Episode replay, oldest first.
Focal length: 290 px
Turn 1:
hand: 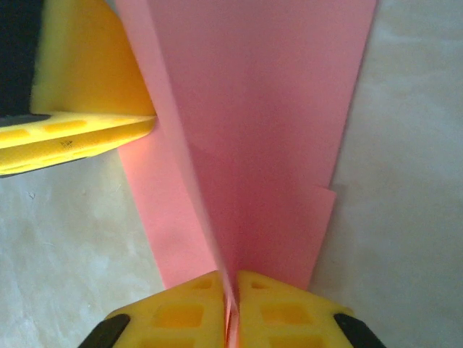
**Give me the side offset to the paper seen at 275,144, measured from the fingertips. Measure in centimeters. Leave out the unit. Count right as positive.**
1.4

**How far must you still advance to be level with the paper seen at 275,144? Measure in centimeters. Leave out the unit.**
1.8

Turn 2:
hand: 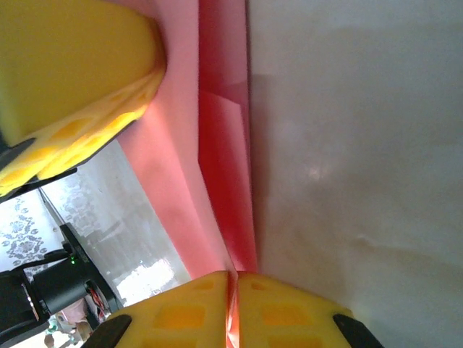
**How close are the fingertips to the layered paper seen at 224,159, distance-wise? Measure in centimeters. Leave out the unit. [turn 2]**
4.3

